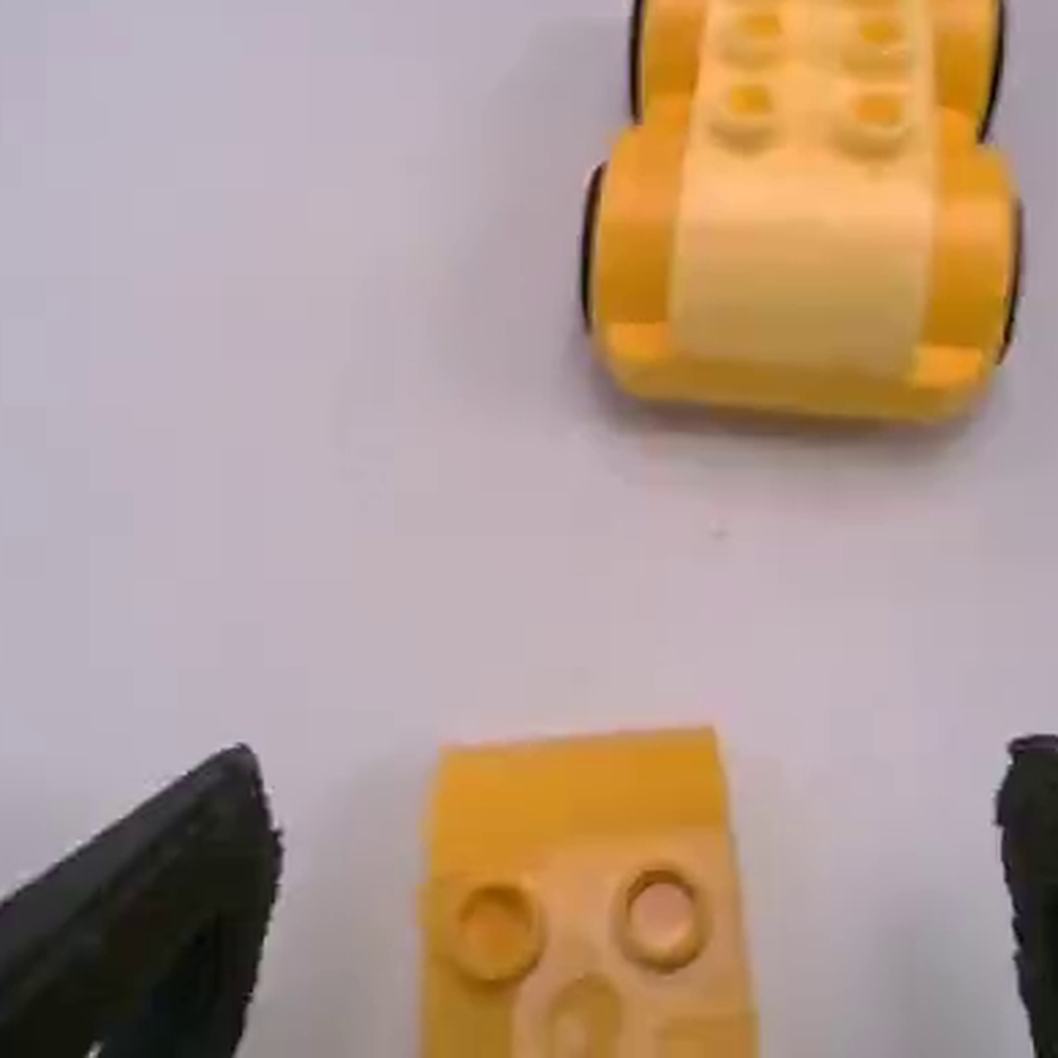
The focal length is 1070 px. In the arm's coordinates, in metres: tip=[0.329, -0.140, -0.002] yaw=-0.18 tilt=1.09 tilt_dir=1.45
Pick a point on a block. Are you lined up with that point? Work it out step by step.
Block: at (588, 926)
Going straight down, the gripper lands at: (658, 846)
Error right in the picture ≈ -0.007 m
Error up in the picture ≈ -0.007 m
Picture right, in the arm's axes = (cos(yaw), sin(yaw)) = (cos(-0.18), sin(-0.18)) = (0.984, -0.179)
Picture up, in the arm's axes = (-sin(yaw), cos(yaw)) = (0.179, 0.984)
Move = error right × picture right + error up × picture up = -0.007 × (0.984, -0.179) + (-0.007) × (0.179, 0.984) = (-0.008, -0.006) m
New position = tip + move = (0.329, -0.140) + (-0.008, -0.006) = (0.321, -0.146) m
Distance to move = √((-0.008)² + (-0.006)²) = 0.010 m
Lined up (within 0.02 m)? 0.010 < 0.02, so yes
